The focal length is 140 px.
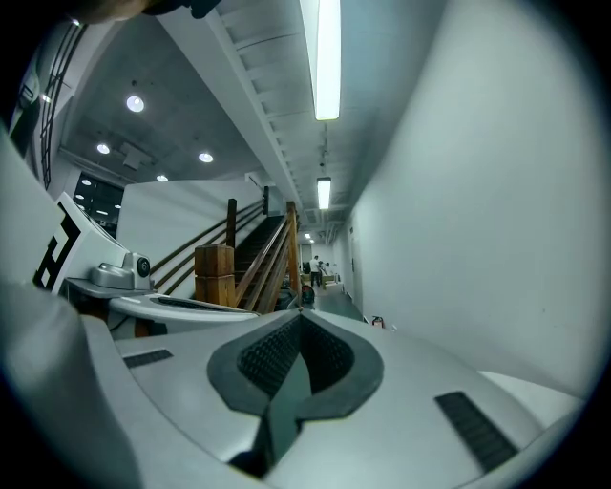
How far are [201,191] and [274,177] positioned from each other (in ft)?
5.021

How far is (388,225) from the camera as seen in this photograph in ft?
4.505

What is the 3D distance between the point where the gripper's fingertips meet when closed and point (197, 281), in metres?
0.863

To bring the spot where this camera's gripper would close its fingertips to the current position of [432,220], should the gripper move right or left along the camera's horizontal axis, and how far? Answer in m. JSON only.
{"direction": "right", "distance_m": 0.796}

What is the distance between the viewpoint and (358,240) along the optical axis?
2.662 meters

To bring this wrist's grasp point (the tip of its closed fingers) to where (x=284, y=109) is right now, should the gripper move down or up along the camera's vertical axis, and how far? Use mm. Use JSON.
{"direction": "up", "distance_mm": 1344}

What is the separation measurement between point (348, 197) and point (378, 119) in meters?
2.033

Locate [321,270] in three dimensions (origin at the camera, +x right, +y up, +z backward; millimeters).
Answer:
(735, -1096, -5546)

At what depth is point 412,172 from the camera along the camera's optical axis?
0.822 metres

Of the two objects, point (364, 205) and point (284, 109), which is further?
point (364, 205)

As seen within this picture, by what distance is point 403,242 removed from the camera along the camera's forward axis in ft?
3.577

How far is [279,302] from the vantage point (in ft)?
6.516

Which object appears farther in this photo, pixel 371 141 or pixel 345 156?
pixel 345 156

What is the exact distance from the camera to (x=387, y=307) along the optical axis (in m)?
1.429

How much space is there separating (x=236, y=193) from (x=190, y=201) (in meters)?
1.492

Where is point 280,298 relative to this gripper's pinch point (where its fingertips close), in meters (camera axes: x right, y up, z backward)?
(-0.314, -0.763, -1.924)

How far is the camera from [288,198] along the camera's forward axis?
108.45 inches

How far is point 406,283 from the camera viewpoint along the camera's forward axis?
105.2cm

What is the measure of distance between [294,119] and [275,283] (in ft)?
6.556

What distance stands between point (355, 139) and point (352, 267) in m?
2.651

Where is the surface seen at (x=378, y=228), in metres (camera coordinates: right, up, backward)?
(0.922, 0.167, -1.637)

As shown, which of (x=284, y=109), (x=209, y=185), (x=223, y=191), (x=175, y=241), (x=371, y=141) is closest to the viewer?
(x=284, y=109)

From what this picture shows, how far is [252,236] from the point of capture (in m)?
3.928

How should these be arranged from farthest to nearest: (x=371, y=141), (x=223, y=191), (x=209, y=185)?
(x=223, y=191) > (x=209, y=185) > (x=371, y=141)

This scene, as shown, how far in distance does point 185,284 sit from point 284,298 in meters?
1.608

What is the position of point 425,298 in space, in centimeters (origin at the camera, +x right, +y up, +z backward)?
(83.9, -38.2, -78.2)

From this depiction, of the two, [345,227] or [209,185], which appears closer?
[209,185]
